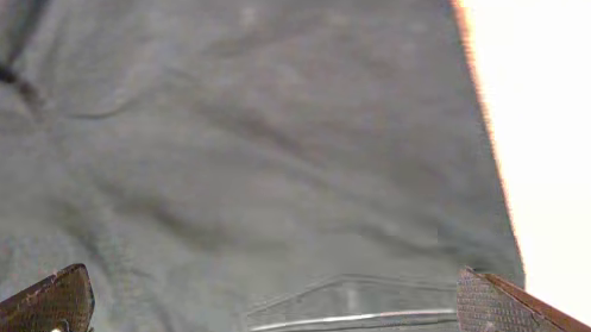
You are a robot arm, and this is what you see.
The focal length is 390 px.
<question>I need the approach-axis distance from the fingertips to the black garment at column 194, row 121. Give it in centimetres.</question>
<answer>Approximately 15.2 cm.</answer>
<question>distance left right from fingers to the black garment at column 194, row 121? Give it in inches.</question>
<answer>Left 2.2 in.</answer>
